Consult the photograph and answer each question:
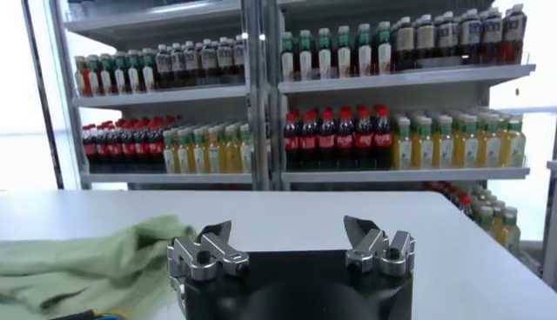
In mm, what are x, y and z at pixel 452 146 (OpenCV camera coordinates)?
(623, -61, 1044)

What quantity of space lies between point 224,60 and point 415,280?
1.08 meters

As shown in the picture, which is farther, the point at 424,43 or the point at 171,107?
the point at 171,107

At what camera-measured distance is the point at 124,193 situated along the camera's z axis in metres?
0.80

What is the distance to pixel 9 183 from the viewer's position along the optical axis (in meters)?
2.33

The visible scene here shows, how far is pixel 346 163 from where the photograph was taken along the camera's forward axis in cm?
113.5

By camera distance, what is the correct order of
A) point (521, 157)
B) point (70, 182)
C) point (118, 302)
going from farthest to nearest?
point (70, 182), point (521, 157), point (118, 302)

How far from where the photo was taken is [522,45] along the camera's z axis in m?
0.97

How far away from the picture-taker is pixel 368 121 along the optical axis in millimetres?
1090

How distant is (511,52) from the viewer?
0.98 meters

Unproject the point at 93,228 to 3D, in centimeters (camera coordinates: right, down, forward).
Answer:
(-38.3, 13.2, 58.3)

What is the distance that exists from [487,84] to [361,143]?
687 millimetres

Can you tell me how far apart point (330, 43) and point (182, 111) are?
87.4 cm

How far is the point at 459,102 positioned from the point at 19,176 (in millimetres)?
3100

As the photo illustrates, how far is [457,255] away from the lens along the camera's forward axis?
0.42 meters

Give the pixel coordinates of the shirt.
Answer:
(87, 265)

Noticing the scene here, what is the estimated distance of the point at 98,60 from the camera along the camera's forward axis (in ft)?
4.30

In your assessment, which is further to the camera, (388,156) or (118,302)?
(388,156)
